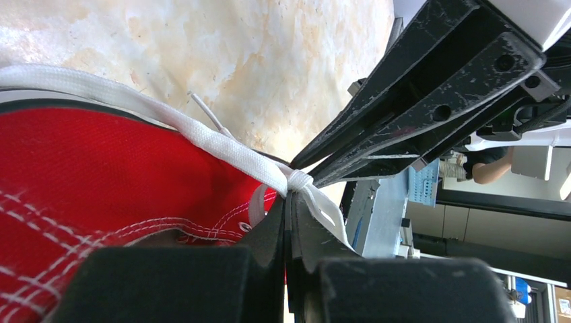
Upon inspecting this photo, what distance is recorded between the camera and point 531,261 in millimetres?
3672

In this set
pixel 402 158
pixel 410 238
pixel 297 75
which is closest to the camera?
pixel 402 158

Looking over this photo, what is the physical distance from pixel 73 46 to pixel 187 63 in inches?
2.18

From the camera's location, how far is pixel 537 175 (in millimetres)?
1000

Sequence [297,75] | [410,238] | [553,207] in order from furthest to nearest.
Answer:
1. [553,207]
2. [410,238]
3. [297,75]

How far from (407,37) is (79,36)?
144mm

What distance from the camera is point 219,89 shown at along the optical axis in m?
0.179

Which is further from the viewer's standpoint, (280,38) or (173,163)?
(280,38)

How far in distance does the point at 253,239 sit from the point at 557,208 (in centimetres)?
492.5

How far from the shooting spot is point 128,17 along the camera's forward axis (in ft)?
0.415

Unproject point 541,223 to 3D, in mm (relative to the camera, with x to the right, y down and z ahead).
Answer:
(3195, 782, 3654)

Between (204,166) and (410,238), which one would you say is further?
(410,238)

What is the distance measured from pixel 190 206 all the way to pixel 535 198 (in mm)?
4966

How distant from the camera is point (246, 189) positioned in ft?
0.536

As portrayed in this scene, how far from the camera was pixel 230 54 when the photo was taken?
0.607ft

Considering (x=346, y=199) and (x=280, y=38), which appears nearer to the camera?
(x=280, y=38)

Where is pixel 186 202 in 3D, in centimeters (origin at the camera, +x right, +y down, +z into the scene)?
(-4.5, 1.8, 12.5)

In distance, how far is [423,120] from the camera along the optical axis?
14.4 centimetres

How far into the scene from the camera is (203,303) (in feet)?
0.107

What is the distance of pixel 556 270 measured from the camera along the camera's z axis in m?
3.417

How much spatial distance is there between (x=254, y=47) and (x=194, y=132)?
11.0 cm

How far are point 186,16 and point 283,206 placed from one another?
0.370ft

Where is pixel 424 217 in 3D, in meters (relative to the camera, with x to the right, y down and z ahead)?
(2.106, 0.881, 4.545)
